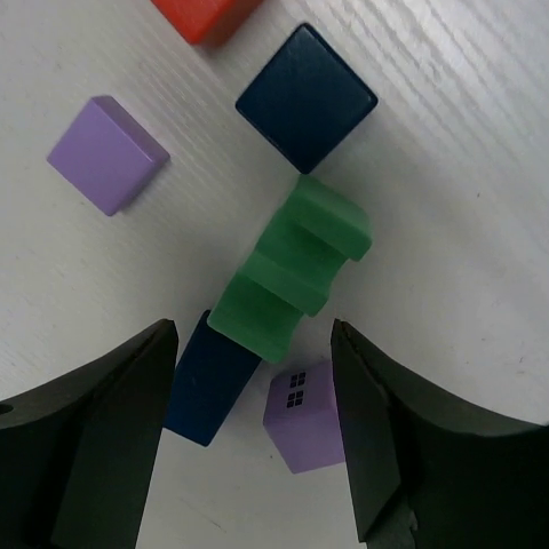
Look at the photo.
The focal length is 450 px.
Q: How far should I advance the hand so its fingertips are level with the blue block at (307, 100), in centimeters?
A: 3.6 cm
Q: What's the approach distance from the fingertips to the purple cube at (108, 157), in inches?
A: 1.9 in
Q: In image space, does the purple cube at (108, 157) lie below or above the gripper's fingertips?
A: above
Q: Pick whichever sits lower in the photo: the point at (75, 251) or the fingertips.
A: the fingertips
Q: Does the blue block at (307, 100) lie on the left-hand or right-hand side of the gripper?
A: right
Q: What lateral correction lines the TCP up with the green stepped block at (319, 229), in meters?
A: right by 0.021 m
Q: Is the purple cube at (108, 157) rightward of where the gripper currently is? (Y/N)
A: N
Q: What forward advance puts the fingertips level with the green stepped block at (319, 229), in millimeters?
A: 19 mm
